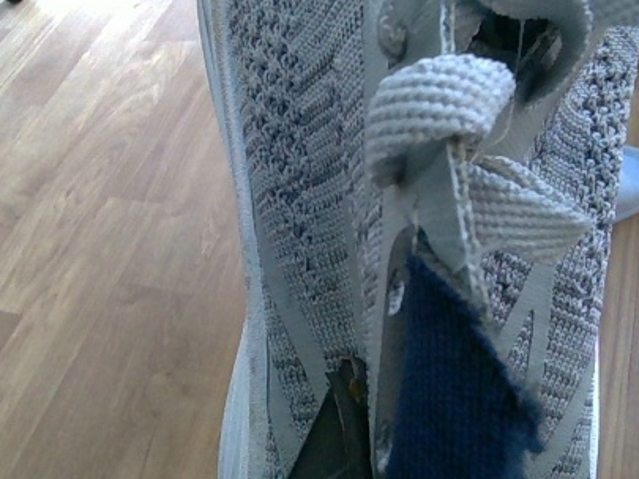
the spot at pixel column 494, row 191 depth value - 3 inches
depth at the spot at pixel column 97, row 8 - 50 inches
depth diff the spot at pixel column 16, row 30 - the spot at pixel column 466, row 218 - 47 inches
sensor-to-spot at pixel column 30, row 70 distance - 46 inches
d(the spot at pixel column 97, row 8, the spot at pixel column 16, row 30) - 7 inches
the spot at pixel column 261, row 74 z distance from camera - 4 inches
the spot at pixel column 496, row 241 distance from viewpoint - 3 inches
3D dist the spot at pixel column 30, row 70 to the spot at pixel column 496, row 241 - 50 inches
